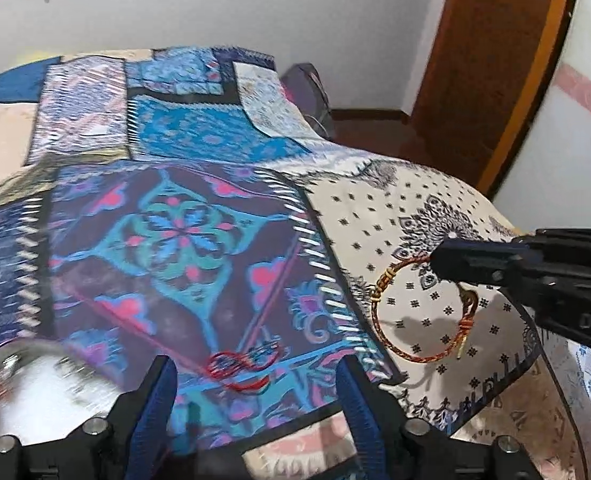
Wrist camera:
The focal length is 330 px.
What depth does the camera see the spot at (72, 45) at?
~89.5 centimeters.
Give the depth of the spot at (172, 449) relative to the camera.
~12.7 centimeters.
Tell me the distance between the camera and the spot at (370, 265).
~25.5 centimeters.
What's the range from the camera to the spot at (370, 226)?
~28.2 centimeters.
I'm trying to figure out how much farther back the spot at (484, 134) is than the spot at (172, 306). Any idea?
~137.0 centimeters.
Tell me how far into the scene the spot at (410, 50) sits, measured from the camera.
~176.6 centimeters.
